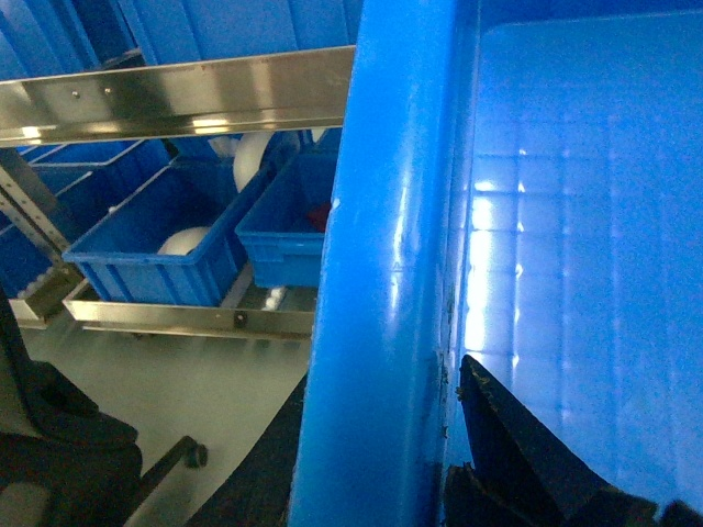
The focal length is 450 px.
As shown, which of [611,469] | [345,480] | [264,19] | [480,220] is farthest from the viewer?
[264,19]

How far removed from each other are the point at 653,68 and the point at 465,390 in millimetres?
236

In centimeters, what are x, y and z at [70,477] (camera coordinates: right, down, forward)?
(-46.1, 32.3, 69.6)

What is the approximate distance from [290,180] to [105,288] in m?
0.528

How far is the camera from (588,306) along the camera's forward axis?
0.207 m

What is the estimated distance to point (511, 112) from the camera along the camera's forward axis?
24.2 centimetres

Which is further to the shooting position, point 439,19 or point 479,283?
point 479,283

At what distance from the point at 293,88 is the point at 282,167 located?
68.7cm

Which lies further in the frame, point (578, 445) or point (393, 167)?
point (578, 445)

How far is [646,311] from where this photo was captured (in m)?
0.202

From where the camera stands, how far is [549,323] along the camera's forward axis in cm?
20.8

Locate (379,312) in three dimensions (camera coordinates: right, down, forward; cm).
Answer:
(0.2, 0.6, 6.6)

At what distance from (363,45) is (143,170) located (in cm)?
164.9

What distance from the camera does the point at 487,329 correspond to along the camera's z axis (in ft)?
0.692

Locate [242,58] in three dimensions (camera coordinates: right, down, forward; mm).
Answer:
(-140, -250, 515)

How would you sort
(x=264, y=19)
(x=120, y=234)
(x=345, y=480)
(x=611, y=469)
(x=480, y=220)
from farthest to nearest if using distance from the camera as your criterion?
(x=120, y=234), (x=264, y=19), (x=480, y=220), (x=611, y=469), (x=345, y=480)

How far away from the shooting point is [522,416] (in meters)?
0.081

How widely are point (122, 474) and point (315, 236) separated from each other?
1.849 feet

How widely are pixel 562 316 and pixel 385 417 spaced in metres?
0.171

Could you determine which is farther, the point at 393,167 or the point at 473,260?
the point at 473,260

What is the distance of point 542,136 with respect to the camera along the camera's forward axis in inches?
9.36

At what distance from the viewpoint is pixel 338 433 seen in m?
0.063

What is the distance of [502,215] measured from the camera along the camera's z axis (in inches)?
9.02
